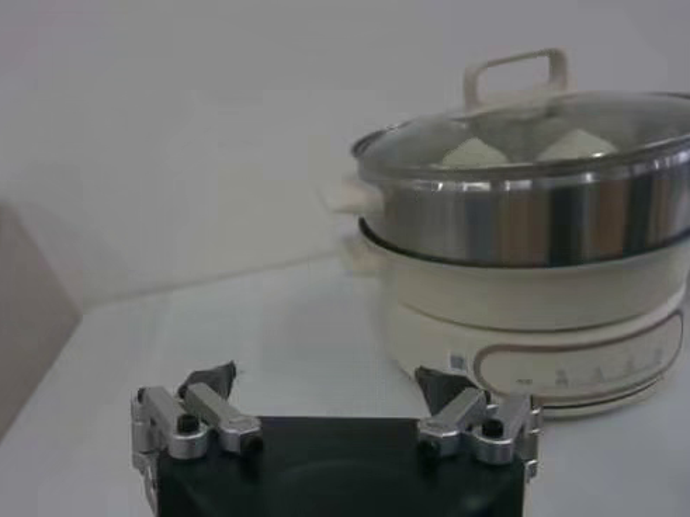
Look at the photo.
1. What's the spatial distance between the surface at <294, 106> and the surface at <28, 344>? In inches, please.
22.5
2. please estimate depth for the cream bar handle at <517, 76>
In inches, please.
27.7
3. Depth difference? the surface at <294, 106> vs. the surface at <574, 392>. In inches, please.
11.5
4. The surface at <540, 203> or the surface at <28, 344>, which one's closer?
surface at <540, 203>
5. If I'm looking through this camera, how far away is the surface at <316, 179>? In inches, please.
27.7
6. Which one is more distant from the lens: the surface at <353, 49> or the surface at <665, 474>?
surface at <353, 49>
